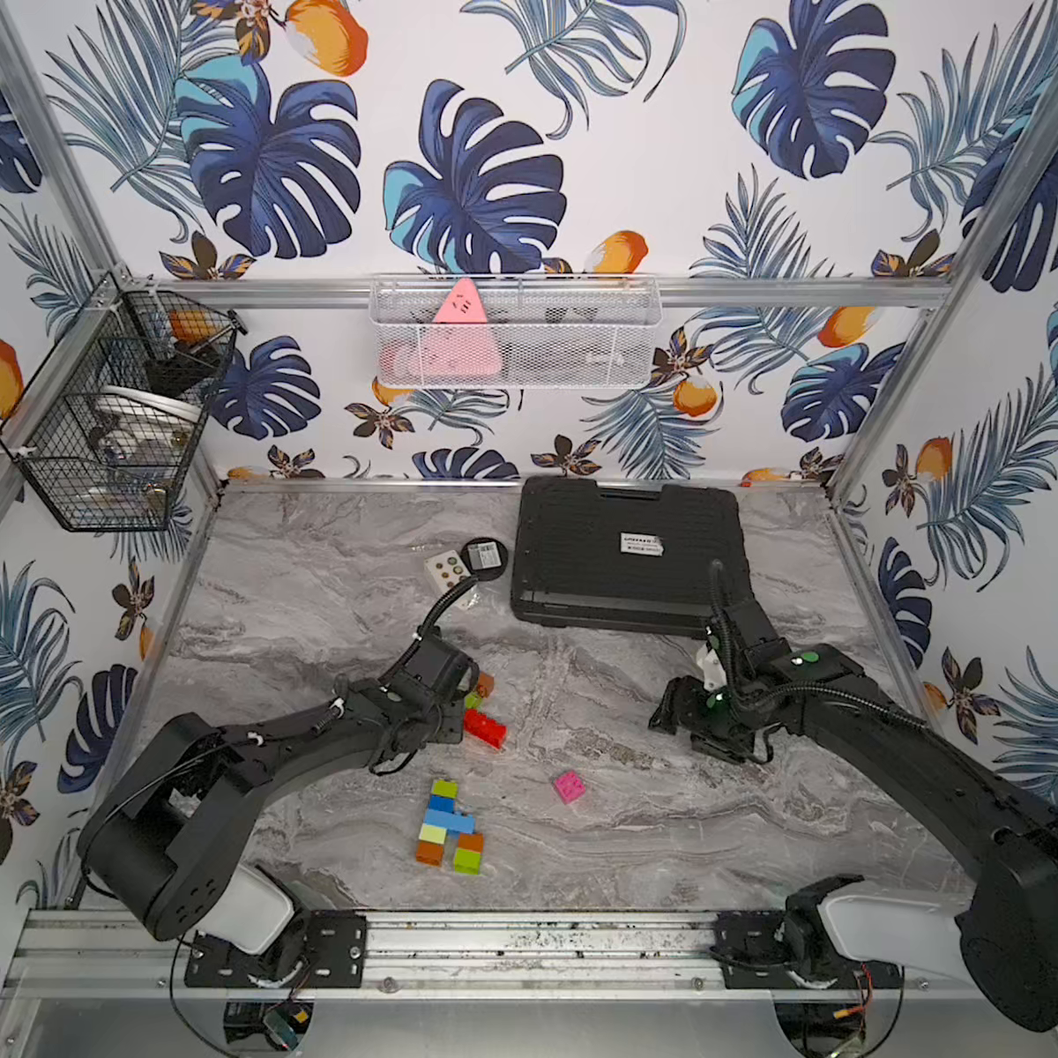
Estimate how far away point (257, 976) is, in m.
0.691
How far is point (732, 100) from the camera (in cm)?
77.7
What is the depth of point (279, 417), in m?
1.175
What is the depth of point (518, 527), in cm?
111.9
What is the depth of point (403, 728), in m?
0.661
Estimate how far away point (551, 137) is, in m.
0.810
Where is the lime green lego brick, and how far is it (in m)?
(466, 862), 0.808 m
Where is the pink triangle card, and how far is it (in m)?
(458, 344), 0.925 m
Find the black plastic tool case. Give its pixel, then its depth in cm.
(579, 554), 105.2 cm
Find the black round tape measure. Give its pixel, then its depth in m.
(485, 557), 1.113 m
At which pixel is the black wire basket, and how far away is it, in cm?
(104, 435), 84.8 cm
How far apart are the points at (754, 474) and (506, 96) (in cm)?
80.5
